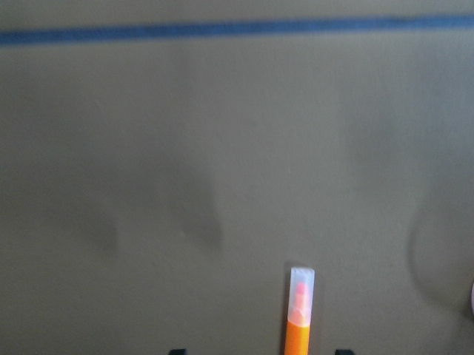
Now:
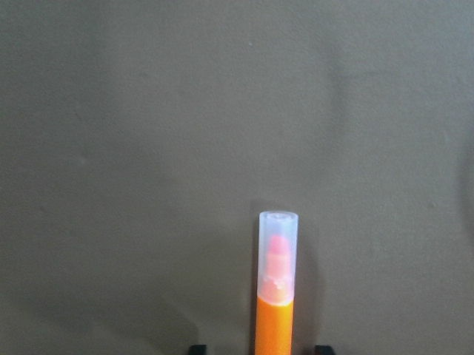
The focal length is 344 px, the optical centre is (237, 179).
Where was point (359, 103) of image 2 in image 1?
[350, 205]
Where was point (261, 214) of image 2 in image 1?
[292, 269]
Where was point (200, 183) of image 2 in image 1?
[255, 249]
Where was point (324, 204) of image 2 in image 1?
[329, 263]
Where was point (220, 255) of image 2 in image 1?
[265, 294]
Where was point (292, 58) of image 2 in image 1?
[312, 179]
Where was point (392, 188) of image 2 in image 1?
[368, 254]
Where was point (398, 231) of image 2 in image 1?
[372, 280]
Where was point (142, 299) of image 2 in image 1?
[216, 322]
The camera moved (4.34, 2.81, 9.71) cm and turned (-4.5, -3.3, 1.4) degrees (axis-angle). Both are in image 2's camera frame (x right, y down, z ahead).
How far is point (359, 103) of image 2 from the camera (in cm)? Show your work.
Match in image 1: (350, 205)
Lens distortion: small
Corrected for the turn = (350, 205) rotated by (4.5, 3.3, -1.4) degrees = (372, 175)
Disparity in y = 175 − 103 = 72 px
Pixels from centre = 175 − 179 = -4 px
Depth = (focal length × move down − pixels from centre × move ahead) / disparity = (344 × 2.81 − (-4) × 9.71) / 72 = (966.64 − (-38.84)) / 72 = 1005.48 / 72 = 14.0 cm
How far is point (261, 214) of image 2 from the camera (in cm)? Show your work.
Match in image 1: (292, 269)
Lens distortion: small
Corrected for the turn = (292, 269) rotated by (4.5, 3.3, -1.4) degrees = (313, 240)
Disparity in x = 313 − 261 = 52 px
Pixels from centre = 313 − 237 = 76 px
Depth = (focal length × move right − pixels from centre × move ahead) / disparity = (344 × 4.34 − 76 × 9.71) / 52 = (1492.96 − 737.96) / 52 = 755 / 52 = 14.5 cm
